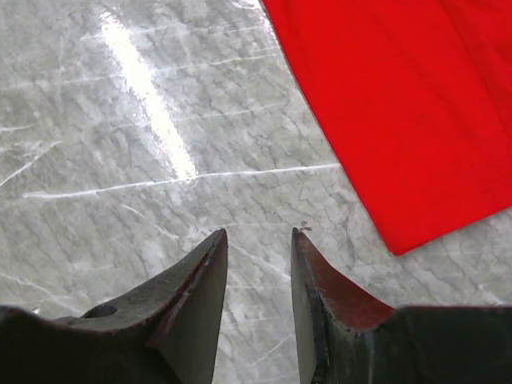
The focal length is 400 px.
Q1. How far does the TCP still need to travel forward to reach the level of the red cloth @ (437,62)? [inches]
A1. Approximately 5.2 inches.

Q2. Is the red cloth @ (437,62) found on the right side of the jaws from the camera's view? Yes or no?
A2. Yes.

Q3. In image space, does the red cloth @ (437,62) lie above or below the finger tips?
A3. Above.

